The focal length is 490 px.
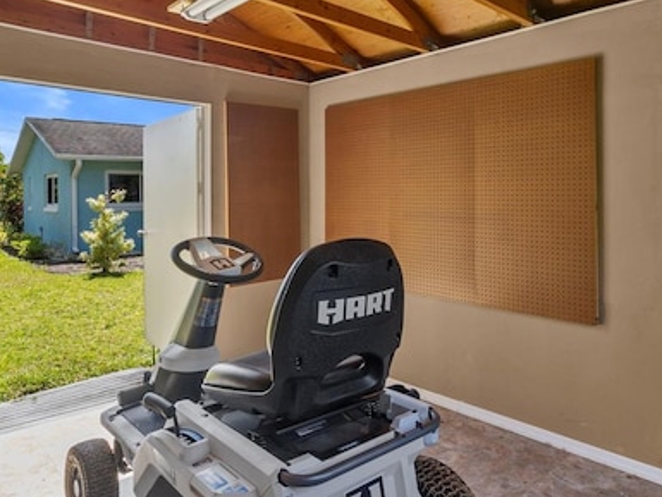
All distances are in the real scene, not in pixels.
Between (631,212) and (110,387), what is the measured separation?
3.48 metres

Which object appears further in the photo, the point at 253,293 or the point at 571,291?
the point at 253,293

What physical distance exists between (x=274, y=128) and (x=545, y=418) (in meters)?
2.78

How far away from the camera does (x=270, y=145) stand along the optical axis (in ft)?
12.8

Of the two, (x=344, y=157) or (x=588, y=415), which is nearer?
(x=588, y=415)

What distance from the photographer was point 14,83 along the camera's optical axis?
275cm

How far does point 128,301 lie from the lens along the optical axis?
20.2ft

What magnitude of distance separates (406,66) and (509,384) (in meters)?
2.21

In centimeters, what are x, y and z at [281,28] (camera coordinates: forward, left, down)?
(346, 37, -162)

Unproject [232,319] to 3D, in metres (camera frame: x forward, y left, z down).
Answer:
(3.85, 0.76, 0.54)

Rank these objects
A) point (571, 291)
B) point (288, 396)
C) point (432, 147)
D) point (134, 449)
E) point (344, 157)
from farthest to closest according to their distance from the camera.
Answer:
point (344, 157), point (432, 147), point (571, 291), point (134, 449), point (288, 396)

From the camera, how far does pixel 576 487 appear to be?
2.43 metres

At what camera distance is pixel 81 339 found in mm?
4796

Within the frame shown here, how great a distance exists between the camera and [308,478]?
120 centimetres

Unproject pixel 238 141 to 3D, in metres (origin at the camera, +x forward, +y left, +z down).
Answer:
(3.70, 0.71, -0.83)

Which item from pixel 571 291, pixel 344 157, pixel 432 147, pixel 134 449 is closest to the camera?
pixel 134 449

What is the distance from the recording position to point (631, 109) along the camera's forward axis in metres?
2.42

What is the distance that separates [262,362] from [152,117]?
127 inches

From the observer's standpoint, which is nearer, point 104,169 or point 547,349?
point 547,349

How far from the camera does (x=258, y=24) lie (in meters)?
3.47

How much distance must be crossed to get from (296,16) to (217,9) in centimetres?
117

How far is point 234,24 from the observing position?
3261 millimetres

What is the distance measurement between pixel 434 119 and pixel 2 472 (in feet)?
10.3
